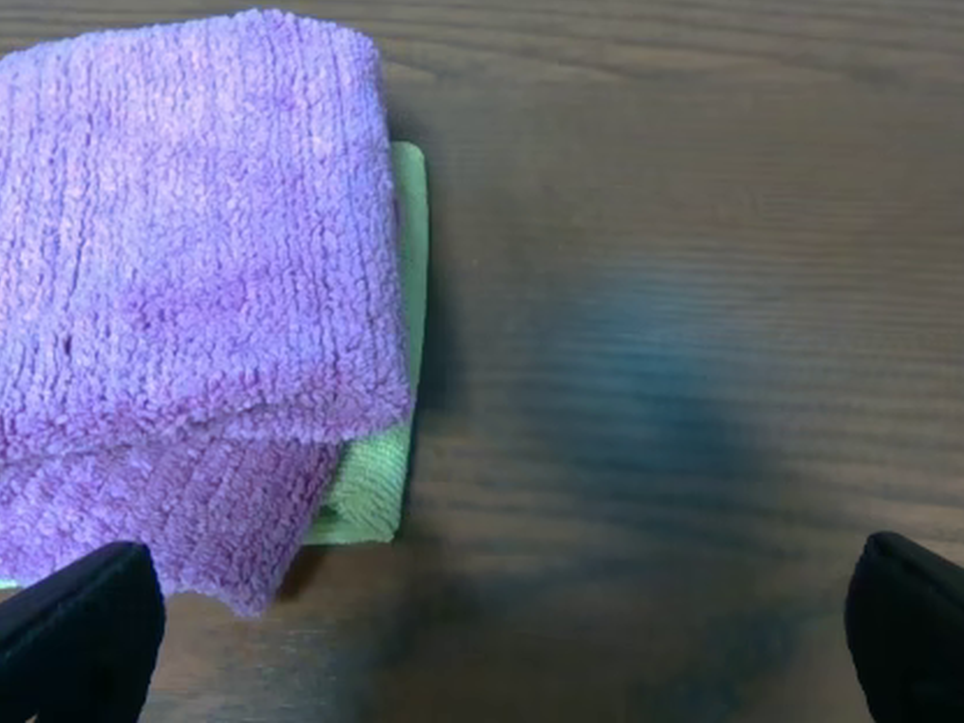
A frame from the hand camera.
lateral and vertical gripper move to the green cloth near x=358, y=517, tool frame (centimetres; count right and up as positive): (-3, -6)
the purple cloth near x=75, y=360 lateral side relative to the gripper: left
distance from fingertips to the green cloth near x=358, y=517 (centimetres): 10
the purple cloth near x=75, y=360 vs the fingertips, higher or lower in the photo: higher
